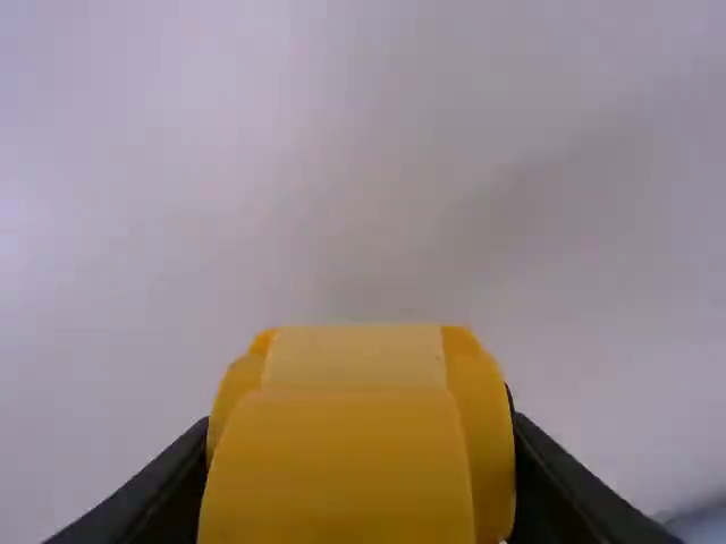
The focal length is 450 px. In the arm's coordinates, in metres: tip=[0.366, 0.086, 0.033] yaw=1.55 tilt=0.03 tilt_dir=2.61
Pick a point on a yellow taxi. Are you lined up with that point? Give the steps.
Yellow taxi: at (340, 453)
Spot straight below the gripper: (364, 296)
Gap right in the picture ~ -0.004 m
Gap up in the picture ~ 0.025 m (measured in the arm's xy plane; from this camera angle, the point appears below the landing spot)
Picture right, in the arm's axes = (cos(yaw), sin(yaw)) = (cos(1.55), sin(1.55)) = (0.021, 1.000)
Picture up, in the arm's axes = (-sin(yaw), cos(yaw)) = (-1.000, 0.021)
Move = gap right * picture right + gap up * picture up = -0.004 * (0.021, 1.000) + 0.025 * (-1.000, 0.021) = (-0.025, -0.003) m
New position = tip + move = (0.366, 0.086) + (-0.025, -0.003) = (0.341, 0.083) m
Length of the move = sqrt((-0.025)**2 + (-0.003)**2) = 0.025 m
Lined up (within 0.02 m)? 0.025 >= 0.02, so no
